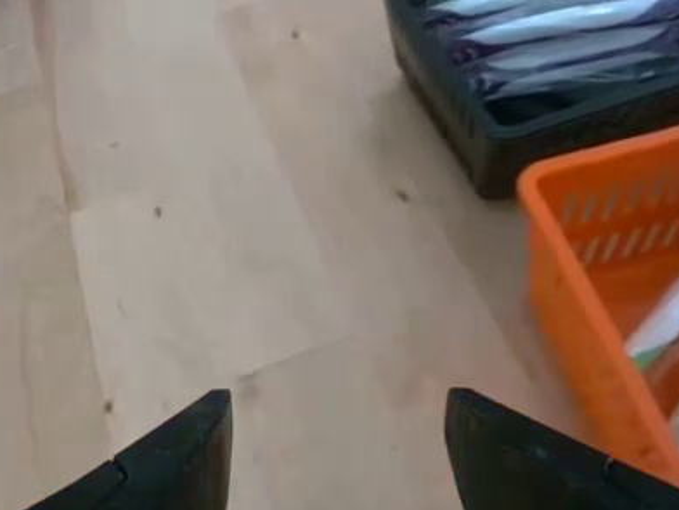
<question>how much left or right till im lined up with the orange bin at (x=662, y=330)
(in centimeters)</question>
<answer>Right by 9.4 cm.</answer>
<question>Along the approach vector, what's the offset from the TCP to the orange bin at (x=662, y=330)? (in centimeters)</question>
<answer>Roughly 4.6 cm.</answer>
